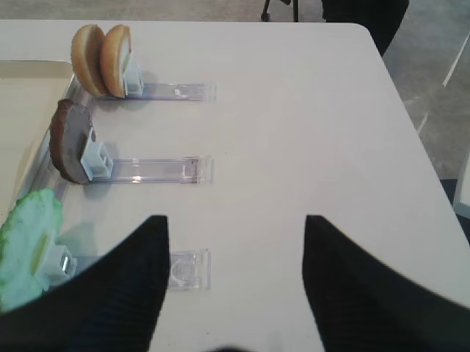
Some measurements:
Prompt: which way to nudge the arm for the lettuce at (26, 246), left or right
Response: Left.

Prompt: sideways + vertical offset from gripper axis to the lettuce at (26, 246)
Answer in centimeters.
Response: Left by 16.5 centimeters; down by 9.6 centimeters.

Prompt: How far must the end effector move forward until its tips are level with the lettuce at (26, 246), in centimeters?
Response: 13.7 centimeters.

